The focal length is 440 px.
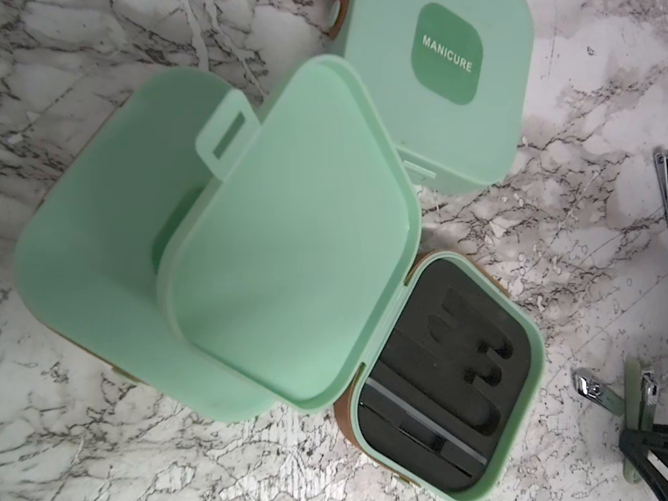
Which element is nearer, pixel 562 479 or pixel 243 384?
pixel 243 384

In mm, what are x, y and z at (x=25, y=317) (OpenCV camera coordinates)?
(-114, 24, 166)

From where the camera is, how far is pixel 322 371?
184 mm

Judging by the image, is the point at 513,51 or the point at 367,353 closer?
the point at 367,353

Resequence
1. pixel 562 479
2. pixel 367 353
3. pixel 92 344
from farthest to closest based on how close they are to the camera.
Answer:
pixel 562 479, pixel 367 353, pixel 92 344

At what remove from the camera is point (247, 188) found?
14.1cm

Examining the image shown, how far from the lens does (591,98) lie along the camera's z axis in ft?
0.987

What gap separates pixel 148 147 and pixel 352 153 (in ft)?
0.239

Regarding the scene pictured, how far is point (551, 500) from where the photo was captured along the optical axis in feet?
0.878

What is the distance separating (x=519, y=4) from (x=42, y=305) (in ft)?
0.836

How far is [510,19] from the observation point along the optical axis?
0.779ft

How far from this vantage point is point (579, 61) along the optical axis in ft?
0.979

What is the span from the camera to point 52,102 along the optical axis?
17.6 cm

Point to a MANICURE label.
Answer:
(439, 44)

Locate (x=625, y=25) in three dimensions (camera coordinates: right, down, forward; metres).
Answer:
(0.208, -0.148, 0.321)

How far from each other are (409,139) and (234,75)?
0.083 meters

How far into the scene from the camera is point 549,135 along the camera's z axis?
0.283 m

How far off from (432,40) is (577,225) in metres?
0.156
